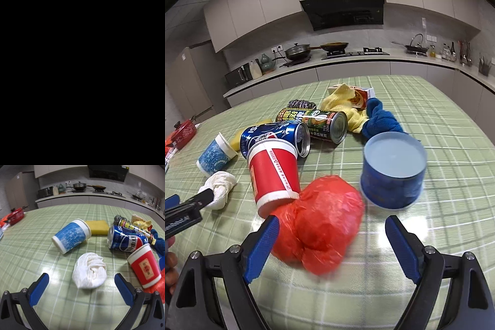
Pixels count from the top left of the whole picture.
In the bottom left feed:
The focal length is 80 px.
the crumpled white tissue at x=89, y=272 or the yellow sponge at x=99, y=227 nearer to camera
The crumpled white tissue.
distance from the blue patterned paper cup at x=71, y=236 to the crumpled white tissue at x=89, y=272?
9.0cm.
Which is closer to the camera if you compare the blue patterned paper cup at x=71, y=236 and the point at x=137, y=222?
The blue patterned paper cup at x=71, y=236.
